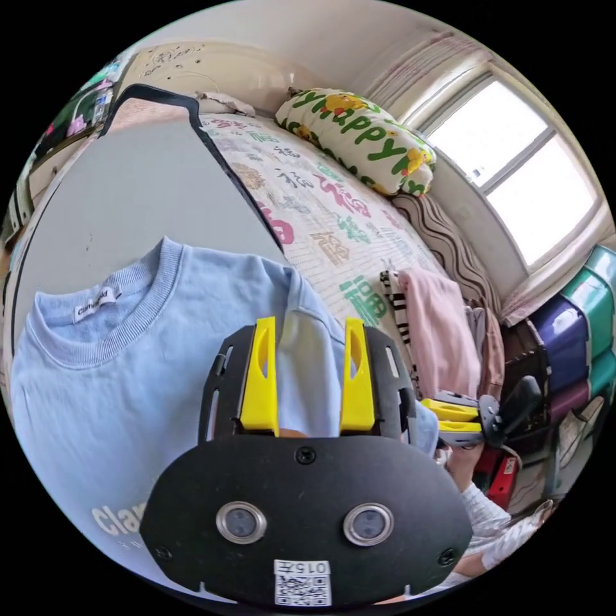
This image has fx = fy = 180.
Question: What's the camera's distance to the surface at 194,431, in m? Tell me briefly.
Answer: Looking through the camera, the surface at 194,431 is about 0.111 meters away.

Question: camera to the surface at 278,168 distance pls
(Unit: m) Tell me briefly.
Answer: Along the camera's viewing axis, the surface at 278,168 is 0.423 meters out.

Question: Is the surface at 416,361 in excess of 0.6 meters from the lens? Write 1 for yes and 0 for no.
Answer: 0

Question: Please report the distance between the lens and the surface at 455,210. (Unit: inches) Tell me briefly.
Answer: The surface at 455,210 lies at roughly 36.2 inches from the camera.

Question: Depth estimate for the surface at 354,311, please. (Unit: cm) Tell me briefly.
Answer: The surface at 354,311 lies at roughly 29.1 centimeters from the camera.

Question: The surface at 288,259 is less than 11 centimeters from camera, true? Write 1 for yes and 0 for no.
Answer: 0

